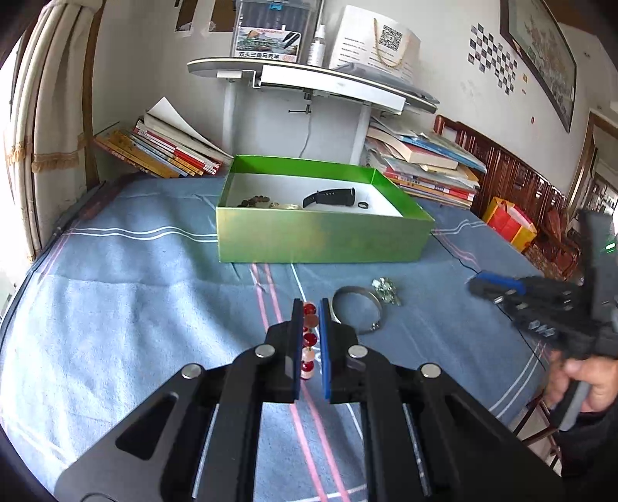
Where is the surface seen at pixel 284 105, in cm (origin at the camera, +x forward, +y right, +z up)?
(54.6, -6.3, 36.5)

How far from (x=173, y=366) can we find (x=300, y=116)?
621 millimetres

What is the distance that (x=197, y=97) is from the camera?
46.4 centimetres

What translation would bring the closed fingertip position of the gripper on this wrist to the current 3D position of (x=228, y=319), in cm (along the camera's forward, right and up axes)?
(7.3, -7.4, -3.4)

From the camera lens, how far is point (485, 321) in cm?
24.5

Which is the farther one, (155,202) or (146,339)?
(155,202)

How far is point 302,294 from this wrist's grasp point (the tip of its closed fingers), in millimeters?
121

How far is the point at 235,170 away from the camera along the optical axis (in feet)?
1.290

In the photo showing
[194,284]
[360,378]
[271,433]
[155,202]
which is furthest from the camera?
[155,202]

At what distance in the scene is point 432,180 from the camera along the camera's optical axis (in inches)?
19.75

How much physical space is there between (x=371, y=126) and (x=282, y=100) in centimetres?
24.5

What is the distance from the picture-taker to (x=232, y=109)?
458 mm

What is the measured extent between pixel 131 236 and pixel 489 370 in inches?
19.30

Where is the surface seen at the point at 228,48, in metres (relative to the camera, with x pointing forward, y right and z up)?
(0.407, -0.199, 0.484)

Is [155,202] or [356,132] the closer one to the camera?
[155,202]

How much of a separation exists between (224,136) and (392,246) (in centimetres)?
44.8

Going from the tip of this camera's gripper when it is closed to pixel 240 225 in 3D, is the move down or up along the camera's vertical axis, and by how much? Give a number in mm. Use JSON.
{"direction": "up", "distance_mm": 55}

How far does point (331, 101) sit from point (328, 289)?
53.7cm

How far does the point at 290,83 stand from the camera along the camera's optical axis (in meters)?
0.284

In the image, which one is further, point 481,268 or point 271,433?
point 481,268

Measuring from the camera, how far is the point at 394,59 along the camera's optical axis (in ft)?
1.366

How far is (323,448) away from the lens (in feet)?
0.403

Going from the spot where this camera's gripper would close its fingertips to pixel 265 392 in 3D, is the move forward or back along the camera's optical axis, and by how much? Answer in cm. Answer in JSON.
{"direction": "back", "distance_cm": 7.2}

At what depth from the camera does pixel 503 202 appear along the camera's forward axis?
0.809 m

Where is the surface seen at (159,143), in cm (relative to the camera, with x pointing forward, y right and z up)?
(37.2, -29.8, 20.3)

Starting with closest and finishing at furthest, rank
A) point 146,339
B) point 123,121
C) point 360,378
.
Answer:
point 360,378, point 146,339, point 123,121

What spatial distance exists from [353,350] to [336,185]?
0.404 metres
